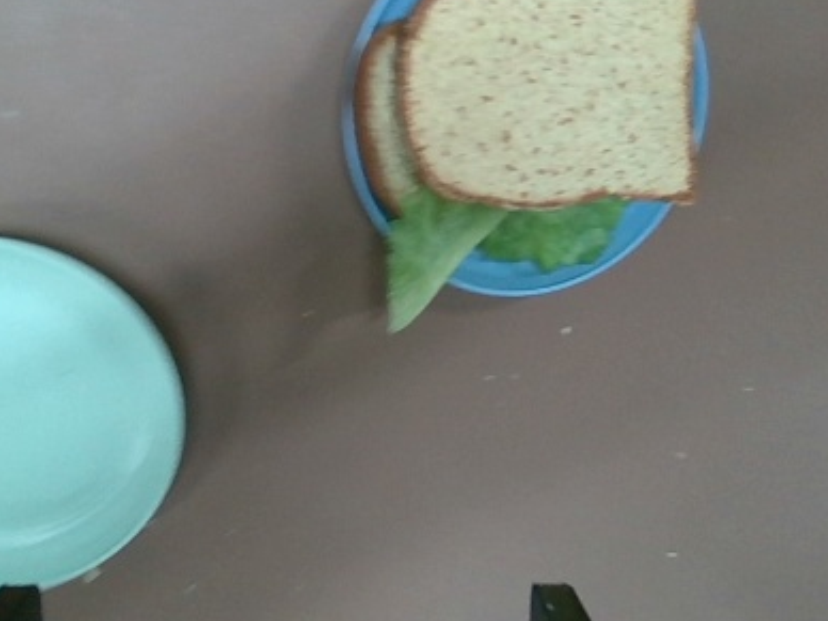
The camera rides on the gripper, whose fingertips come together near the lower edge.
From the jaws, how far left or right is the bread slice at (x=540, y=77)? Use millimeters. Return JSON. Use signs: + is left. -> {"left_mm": -104}
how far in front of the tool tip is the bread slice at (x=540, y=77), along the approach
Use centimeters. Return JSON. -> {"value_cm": 24}
